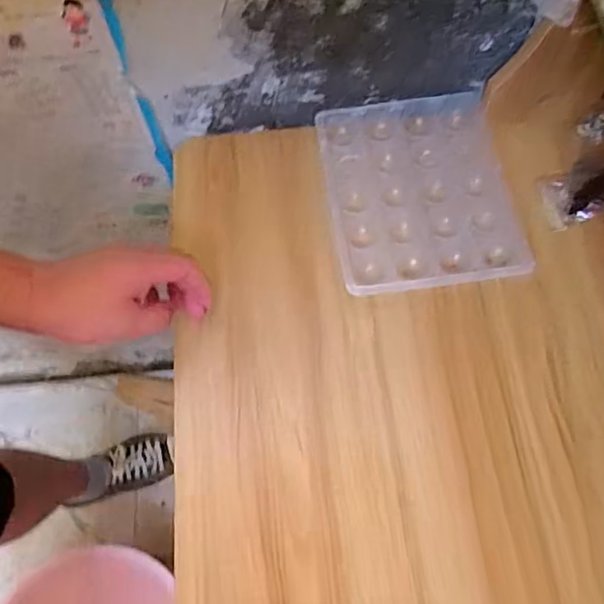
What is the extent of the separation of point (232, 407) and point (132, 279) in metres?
0.140

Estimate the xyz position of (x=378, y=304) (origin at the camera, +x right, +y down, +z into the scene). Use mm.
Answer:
(68, 3, 519)

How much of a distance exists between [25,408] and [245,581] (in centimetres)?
94.9

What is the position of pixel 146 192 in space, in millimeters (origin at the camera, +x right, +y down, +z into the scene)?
(-182, -128, 688)

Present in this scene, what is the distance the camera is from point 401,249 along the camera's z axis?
1.804 ft

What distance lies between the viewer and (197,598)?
0.431m

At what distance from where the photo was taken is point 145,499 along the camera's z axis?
1150mm

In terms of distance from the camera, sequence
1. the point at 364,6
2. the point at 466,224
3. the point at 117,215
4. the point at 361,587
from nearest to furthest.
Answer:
1. the point at 361,587
2. the point at 364,6
3. the point at 466,224
4. the point at 117,215

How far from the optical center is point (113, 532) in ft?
3.756

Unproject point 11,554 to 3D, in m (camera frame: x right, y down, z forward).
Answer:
(-0.561, 0.488, 1.135)

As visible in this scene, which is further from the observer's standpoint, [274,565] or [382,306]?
[382,306]

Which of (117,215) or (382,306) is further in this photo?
(117,215)

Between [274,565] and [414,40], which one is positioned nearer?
[274,565]

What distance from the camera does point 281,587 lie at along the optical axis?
439 mm

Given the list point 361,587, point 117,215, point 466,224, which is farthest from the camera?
point 117,215

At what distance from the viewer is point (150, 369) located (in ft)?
4.089

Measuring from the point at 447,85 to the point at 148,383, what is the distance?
2.970 feet

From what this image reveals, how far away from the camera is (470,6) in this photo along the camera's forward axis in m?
0.499

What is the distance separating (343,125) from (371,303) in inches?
8.02

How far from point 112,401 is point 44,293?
2.881 feet

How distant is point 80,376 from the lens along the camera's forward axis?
123.7cm

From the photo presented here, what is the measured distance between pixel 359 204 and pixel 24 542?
1.010 meters

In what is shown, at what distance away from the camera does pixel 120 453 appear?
1.134m
